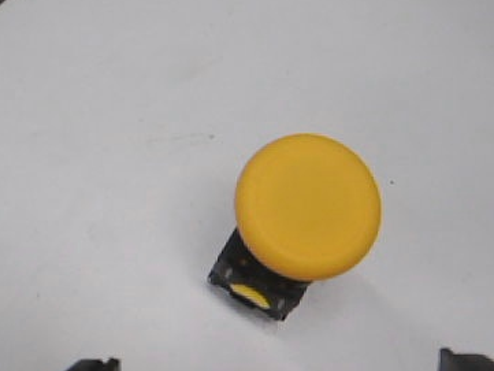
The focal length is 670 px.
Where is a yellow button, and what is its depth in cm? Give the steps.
Position in the image: (307, 193)
Endpoints: (307, 134), (307, 279)
Apparent span = 279 − 134 = 145 px
True span ≈ 3.8 cm
Distance = focal length × true span / apparent span = 670 × 3.8 / 145 = 17.6 cm
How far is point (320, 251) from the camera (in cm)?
16.8
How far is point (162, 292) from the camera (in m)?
0.231
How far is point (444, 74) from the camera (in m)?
0.275
